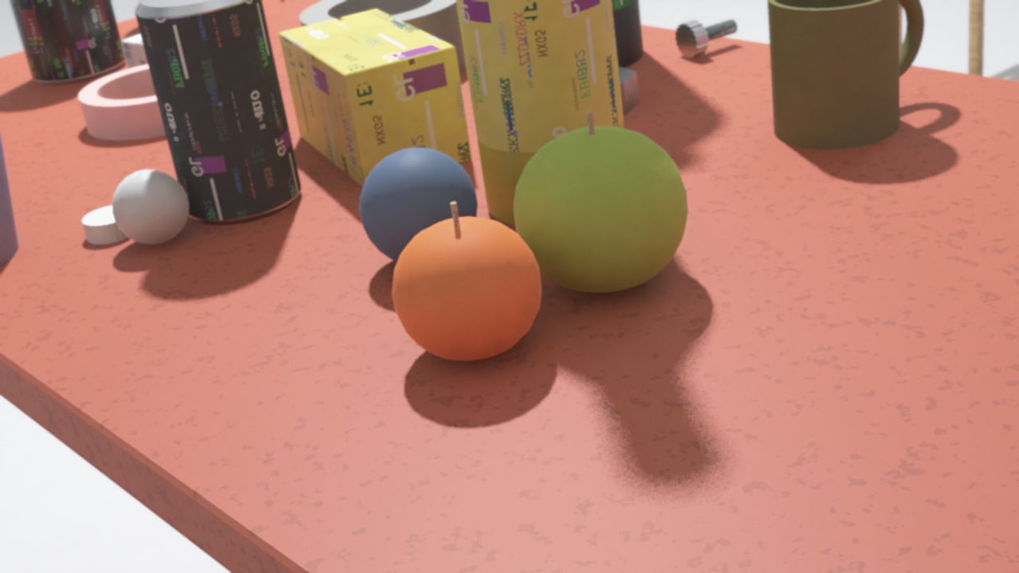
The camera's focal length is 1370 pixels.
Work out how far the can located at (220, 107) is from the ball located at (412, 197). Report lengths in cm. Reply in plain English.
It's about 15cm.
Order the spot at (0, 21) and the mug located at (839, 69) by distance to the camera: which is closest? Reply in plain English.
The mug located at (839, 69) is the nearer one.
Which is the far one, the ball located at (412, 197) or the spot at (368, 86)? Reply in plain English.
The spot at (368, 86) is deeper.
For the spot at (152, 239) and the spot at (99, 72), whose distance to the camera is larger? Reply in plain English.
The spot at (99, 72), I'd say.
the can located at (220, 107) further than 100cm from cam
no
